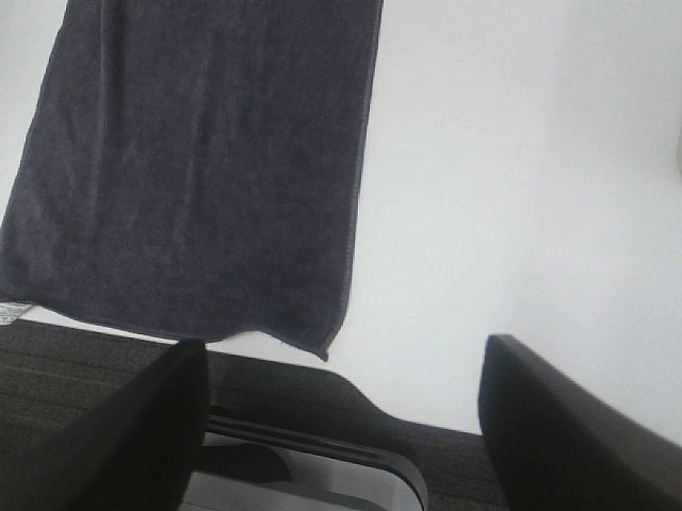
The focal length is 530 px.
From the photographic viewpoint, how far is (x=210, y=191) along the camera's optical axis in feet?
1.417

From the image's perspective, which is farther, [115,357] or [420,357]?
[115,357]

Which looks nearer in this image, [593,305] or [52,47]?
[593,305]

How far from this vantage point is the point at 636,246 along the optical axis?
0.365 meters

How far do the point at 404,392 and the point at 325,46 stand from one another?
0.277 metres

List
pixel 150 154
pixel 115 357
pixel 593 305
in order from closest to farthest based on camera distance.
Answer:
1. pixel 593 305
2. pixel 150 154
3. pixel 115 357

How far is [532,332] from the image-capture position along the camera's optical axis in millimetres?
369

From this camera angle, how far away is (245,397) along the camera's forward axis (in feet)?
3.978

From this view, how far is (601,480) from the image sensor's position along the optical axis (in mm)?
77

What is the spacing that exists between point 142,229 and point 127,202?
2.8 centimetres

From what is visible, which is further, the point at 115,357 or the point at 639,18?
the point at 115,357

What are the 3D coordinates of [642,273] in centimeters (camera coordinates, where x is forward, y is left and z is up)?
(36.2, -20.2, -2.4)

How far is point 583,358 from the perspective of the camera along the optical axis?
361mm

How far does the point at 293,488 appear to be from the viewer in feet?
1.901

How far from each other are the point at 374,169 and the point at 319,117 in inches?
2.49

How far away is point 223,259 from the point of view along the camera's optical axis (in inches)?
16.50

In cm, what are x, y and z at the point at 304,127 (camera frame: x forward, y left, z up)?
(42.6, 3.0, 8.8)

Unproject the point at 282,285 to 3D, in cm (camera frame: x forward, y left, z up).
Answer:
(40.7, 4.4, -3.7)

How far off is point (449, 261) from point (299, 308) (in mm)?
116

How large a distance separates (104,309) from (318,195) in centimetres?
19.3

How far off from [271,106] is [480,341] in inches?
9.59

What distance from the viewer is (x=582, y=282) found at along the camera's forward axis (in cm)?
36.9

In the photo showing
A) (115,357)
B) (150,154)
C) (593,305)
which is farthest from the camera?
(115,357)
